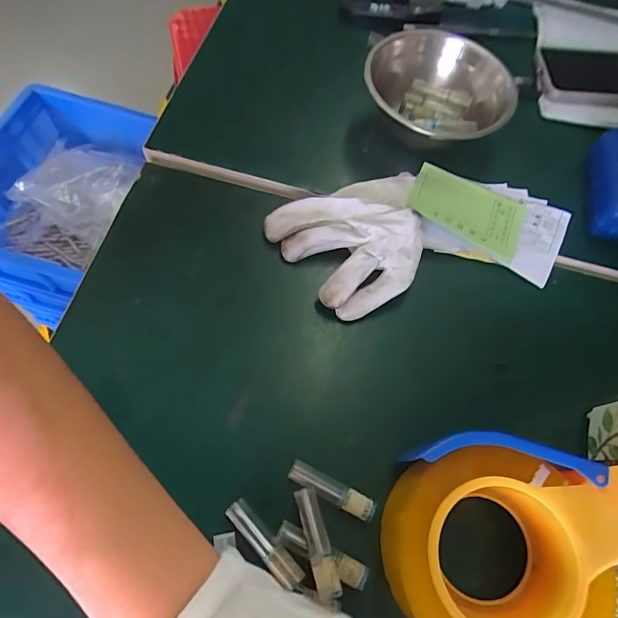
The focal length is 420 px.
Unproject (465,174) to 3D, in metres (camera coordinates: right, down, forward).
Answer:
(0.137, -0.118, 0.371)

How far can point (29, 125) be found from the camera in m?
0.653

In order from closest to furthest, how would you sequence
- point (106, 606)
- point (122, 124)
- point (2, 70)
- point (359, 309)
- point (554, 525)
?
1. point (106, 606)
2. point (554, 525)
3. point (359, 309)
4. point (122, 124)
5. point (2, 70)

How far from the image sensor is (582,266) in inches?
13.81

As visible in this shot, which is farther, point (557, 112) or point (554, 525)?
point (557, 112)

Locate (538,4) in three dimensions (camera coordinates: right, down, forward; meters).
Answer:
(0.262, -0.347, 0.484)

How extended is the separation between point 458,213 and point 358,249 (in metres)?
0.095

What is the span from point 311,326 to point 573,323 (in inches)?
8.17

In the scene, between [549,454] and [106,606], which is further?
[549,454]

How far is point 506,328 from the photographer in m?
0.338

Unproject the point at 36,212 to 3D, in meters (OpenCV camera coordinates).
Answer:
(-0.412, -0.146, 0.641)

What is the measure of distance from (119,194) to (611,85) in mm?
611

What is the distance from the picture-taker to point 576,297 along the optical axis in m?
0.342

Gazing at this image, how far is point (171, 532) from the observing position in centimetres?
18.0

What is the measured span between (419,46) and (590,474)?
14.16 inches

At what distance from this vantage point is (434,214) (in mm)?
340

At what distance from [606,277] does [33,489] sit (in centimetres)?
41.1

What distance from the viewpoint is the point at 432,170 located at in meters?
0.370

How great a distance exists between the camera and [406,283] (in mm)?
319

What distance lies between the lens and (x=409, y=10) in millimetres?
445

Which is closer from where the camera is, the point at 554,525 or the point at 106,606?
the point at 106,606

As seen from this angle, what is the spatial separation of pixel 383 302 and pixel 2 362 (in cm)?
23.2

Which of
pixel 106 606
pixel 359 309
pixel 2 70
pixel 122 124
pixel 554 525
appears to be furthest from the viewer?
pixel 2 70
